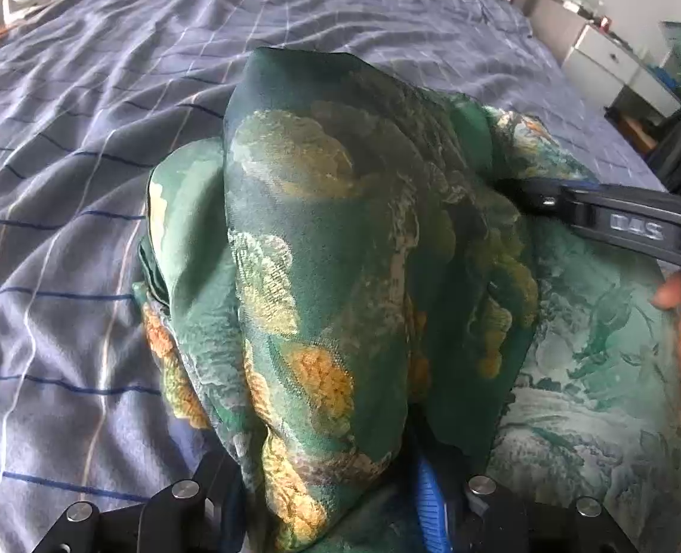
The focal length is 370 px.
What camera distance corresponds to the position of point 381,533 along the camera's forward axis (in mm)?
79

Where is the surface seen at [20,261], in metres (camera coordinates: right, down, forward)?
(-0.190, -0.017, 0.159)

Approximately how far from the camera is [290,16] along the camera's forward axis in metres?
0.541

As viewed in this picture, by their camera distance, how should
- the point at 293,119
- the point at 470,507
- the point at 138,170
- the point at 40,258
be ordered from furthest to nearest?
the point at 138,170 > the point at 40,258 > the point at 293,119 > the point at 470,507

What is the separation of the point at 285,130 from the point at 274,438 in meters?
0.076

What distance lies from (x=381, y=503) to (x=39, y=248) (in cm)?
22.1

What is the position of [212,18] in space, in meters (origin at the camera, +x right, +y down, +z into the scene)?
(-0.202, -0.434, 0.474)

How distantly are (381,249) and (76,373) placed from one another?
6.14 inches

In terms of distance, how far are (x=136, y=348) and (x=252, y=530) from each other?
0.115 meters

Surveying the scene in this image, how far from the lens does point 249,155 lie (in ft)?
0.289

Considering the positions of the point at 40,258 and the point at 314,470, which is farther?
the point at 40,258

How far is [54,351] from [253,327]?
14.0 cm

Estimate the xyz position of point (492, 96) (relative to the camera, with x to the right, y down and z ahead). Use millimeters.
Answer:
(216, -265, 457)

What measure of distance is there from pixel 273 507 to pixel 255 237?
6.6 centimetres

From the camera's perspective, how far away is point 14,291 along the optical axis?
150 millimetres

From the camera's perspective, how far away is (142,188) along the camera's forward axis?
20.8 centimetres

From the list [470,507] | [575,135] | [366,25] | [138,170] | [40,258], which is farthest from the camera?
[366,25]

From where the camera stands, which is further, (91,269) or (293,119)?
(91,269)

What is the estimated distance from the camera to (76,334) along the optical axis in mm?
151

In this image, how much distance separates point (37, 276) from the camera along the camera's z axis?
0.517 feet

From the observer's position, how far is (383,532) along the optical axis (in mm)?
79

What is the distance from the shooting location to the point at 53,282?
0.523ft

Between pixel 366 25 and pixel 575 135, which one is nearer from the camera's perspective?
pixel 575 135
